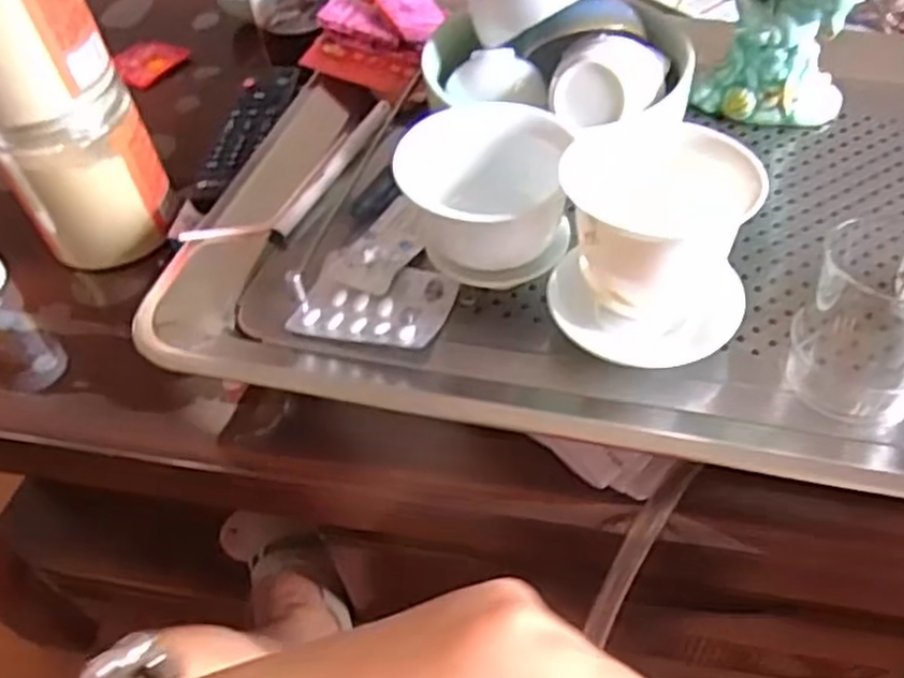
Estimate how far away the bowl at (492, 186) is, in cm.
40.9
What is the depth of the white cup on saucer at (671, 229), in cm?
38.4
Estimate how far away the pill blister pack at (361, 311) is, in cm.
42.1
